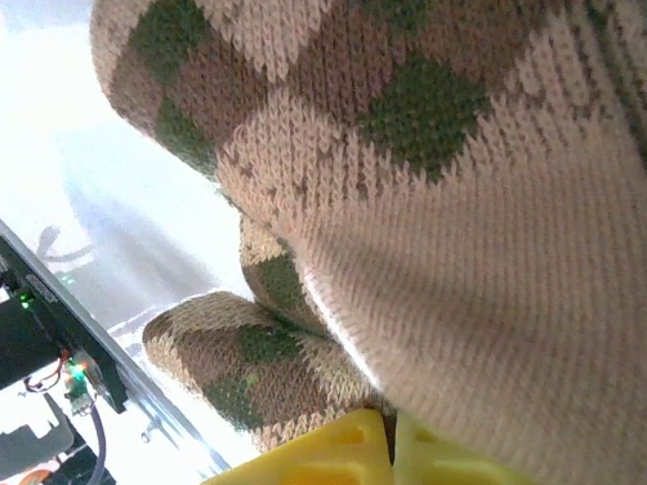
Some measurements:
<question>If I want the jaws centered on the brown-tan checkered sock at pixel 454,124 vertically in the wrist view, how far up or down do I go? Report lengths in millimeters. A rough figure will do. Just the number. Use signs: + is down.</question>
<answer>-59</answer>
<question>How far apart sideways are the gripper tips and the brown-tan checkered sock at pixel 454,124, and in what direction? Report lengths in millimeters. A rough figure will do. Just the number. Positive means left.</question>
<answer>-7</answer>
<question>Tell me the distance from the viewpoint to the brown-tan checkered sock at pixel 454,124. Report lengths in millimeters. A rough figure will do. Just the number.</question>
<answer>60</answer>
